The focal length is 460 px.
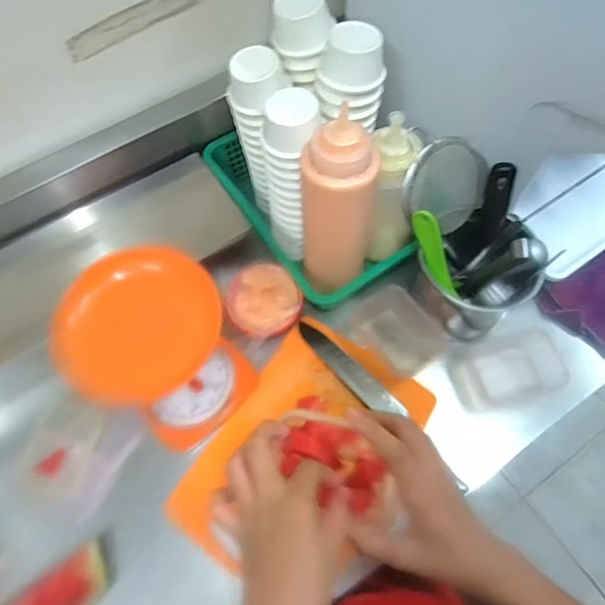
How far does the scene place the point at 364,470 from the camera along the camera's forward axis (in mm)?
385

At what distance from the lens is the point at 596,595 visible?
1.148 m

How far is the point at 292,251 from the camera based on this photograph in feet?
2.007

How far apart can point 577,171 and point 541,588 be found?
0.549m

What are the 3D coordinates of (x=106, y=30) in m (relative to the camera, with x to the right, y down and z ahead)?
(-0.217, -0.300, 0.506)

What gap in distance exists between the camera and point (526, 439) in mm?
572

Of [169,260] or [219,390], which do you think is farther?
[219,390]

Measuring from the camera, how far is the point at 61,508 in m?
0.528

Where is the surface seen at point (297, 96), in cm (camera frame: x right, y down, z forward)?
(-0.5, -21.1, 47.0)

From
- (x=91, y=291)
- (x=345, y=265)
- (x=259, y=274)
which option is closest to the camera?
(x=91, y=291)

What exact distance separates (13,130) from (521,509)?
56.25 inches

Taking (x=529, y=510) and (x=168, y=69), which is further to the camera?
(x=529, y=510)

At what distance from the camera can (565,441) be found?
1.330 m

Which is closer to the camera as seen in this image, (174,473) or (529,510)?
(174,473)

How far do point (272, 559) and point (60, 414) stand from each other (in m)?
0.369

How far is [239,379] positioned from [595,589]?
1.191 metres

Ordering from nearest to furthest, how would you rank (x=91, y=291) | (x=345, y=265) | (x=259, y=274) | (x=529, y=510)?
(x=91, y=291), (x=345, y=265), (x=259, y=274), (x=529, y=510)

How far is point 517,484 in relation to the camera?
4.209 feet

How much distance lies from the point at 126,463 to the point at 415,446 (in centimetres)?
39.1

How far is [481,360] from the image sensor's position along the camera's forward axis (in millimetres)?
608

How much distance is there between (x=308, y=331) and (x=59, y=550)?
1.280 ft

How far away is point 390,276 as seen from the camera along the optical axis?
0.609 meters

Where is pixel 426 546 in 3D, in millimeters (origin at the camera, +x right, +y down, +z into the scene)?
(88, 174, 327)
